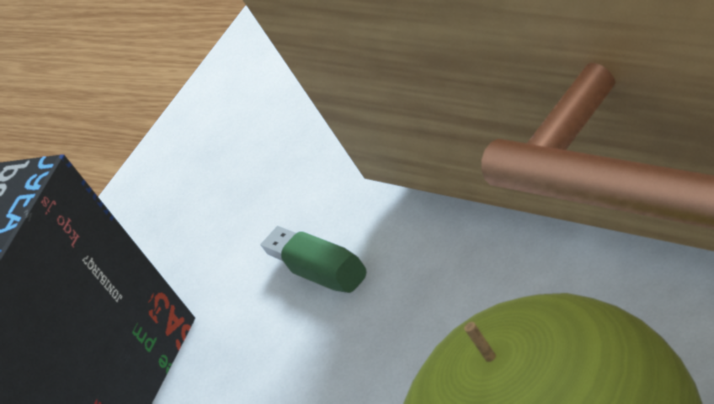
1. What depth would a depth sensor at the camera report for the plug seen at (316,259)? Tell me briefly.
54.6 cm from the camera.
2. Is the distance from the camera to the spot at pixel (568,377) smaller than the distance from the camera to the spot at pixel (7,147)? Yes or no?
yes
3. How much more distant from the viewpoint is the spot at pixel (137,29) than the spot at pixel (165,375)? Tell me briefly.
Just about 194.1 cm.
